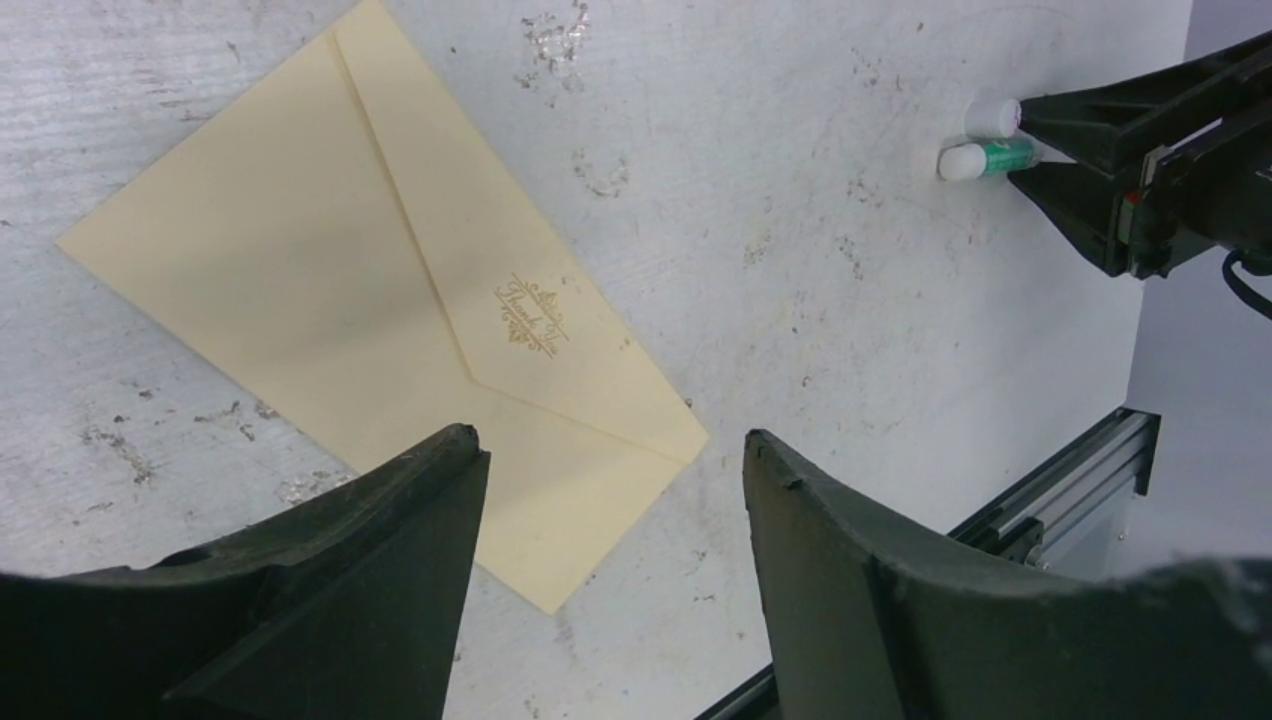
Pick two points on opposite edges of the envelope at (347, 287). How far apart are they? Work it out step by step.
Actual size: about 22.2 cm
Opposite edges: (214, 117), (579, 583)
Size in pixels = sqrt((579 - 214)^2 + (583 - 117)^2) = 592 px
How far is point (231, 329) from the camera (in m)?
0.19
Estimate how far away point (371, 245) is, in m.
0.21
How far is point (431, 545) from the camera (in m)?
0.11
